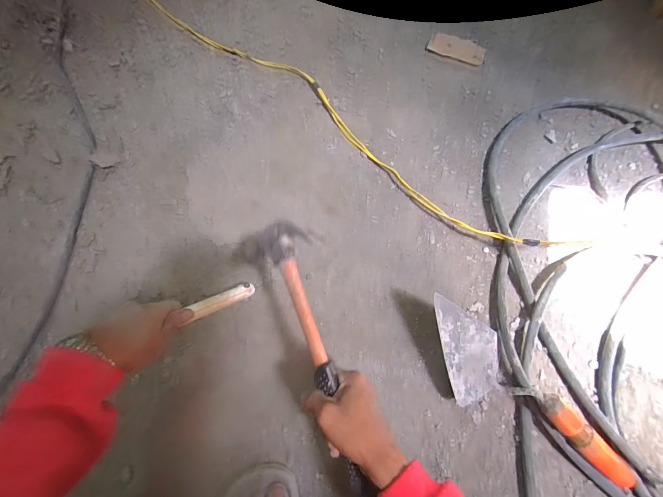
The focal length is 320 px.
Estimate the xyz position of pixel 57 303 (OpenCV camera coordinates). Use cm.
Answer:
(-44.4, 8.9, 52.3)

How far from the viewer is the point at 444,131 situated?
60.6 cm

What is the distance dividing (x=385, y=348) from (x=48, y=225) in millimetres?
613

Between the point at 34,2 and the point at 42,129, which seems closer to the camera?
the point at 42,129

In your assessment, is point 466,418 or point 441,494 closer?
point 441,494

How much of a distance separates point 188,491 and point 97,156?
584mm

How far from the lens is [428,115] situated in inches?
24.44

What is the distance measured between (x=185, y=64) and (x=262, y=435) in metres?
0.73

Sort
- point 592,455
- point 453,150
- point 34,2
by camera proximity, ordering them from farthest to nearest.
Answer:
point 34,2 > point 453,150 > point 592,455

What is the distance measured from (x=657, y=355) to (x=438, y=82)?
579 millimetres

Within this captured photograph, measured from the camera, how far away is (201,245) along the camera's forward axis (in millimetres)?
550

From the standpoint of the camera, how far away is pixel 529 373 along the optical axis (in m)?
0.46

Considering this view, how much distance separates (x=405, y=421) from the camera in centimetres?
45.6

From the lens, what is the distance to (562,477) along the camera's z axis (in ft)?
1.41

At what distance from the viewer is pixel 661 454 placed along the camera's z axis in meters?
0.44

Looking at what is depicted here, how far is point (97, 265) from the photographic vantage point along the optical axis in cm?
54.5

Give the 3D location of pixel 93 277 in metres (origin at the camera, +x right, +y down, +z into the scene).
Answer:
(-0.397, 0.049, 0.538)

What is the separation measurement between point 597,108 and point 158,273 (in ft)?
2.83

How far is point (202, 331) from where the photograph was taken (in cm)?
50.3

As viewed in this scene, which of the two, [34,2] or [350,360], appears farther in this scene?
[34,2]

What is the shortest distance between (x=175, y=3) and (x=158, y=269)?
2.113 feet

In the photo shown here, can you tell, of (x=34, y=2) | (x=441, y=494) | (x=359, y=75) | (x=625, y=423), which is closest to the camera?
(x=441, y=494)

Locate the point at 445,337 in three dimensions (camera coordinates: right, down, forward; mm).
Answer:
(151, 117, 427)
